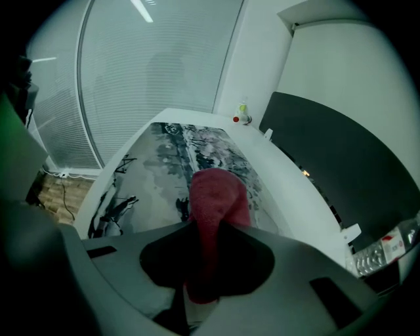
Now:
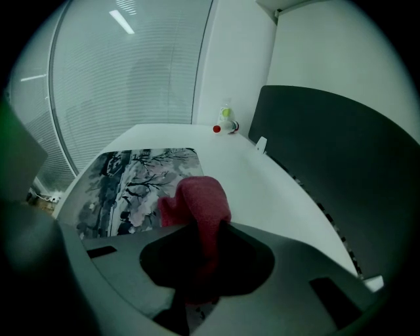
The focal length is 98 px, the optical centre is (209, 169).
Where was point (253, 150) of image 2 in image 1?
[262, 138]
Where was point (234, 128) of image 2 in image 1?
[248, 121]
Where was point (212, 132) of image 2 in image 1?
[232, 122]
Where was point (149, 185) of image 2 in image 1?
[205, 141]
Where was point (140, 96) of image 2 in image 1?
[173, 84]
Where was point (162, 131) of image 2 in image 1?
[193, 115]
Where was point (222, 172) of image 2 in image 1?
[243, 144]
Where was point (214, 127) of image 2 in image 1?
[234, 118]
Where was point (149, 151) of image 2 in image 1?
[193, 125]
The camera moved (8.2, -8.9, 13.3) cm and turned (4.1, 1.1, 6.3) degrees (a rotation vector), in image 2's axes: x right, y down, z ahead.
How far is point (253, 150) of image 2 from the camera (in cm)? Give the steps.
Same point in image 1: (262, 138)
Lens distortion: too large to triangulate
Depth ≈ 37.2 cm
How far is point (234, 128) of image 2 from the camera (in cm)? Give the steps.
Same point in image 1: (248, 121)
Lens distortion: too large to triangulate
Depth ≈ 50.8 cm
